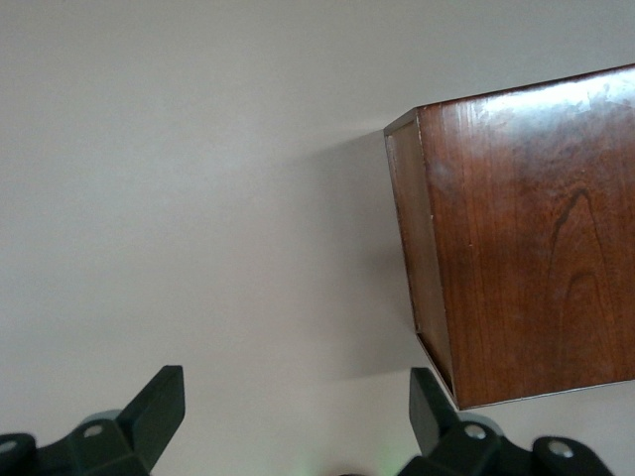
Prompt: Camera distance of the box at pixel (536, 248)? Answer in metres. Leave out the unit.
Response: 0.409

Prompt: At what distance from the camera does pixel (459, 458) appear? Answer in metres. Leave out the unit.
Response: 0.093

Prompt: How far away from the viewer does pixel (149, 46) sit? Answer in metres. Leave out the unit.
Response: 0.573

Prompt: Distance between pixel (95, 46) and the box at pixel (536, 248) please
Answer in metres. Leave out the unit.
Response: 0.666

Prompt: What distance separates pixel (161, 267) from the camera? Answer in metres. Leave out the unit.
Response: 0.634

